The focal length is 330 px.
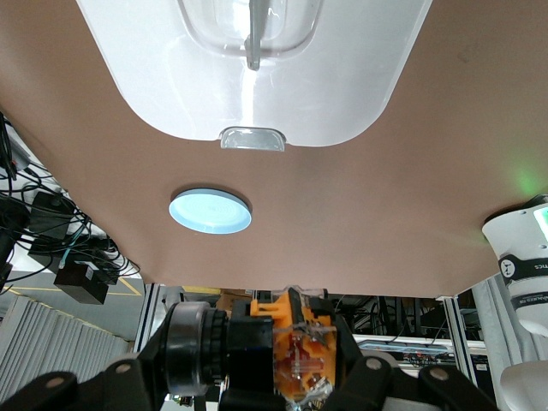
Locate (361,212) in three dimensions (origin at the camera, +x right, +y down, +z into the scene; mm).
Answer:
(192, 13, 742)

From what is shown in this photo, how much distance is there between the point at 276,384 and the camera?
0.127 meters

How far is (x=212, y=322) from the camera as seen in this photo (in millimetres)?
131

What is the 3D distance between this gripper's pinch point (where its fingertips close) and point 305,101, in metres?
0.196

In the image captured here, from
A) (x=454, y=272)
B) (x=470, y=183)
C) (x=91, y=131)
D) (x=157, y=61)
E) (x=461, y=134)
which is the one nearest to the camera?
(x=157, y=61)

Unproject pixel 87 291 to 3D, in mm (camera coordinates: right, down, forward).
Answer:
(-608, 274, 1061)

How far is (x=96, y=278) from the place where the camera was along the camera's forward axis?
1108 mm

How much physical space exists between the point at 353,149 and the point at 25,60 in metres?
0.493

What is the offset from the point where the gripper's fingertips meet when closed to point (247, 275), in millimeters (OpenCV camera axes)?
(-90, 178, 989)

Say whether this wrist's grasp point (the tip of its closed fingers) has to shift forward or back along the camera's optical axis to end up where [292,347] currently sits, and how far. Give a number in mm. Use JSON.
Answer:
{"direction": "back", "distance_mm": 39}

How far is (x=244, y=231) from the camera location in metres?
0.854

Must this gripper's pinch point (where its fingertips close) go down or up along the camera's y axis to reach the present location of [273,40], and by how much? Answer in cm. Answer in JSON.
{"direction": "up", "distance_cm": 18.0}

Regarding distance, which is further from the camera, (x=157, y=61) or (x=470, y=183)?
(x=470, y=183)

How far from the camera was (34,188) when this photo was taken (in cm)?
74.3

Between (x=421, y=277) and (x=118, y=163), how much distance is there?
96.2 cm

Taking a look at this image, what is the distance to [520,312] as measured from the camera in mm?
646

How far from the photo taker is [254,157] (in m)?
0.594

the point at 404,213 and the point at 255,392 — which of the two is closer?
the point at 255,392

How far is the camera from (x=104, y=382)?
0.104 metres

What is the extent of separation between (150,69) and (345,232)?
65.3 centimetres

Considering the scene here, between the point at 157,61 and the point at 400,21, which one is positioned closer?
the point at 400,21

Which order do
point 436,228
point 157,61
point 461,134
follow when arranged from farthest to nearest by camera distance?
1. point 436,228
2. point 461,134
3. point 157,61

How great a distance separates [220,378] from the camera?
126 mm

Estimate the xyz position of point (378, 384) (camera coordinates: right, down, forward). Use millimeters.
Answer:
(31, 54, 99)

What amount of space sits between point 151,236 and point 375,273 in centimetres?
70.1

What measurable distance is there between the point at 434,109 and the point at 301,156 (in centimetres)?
22.0

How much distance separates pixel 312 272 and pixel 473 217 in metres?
0.523
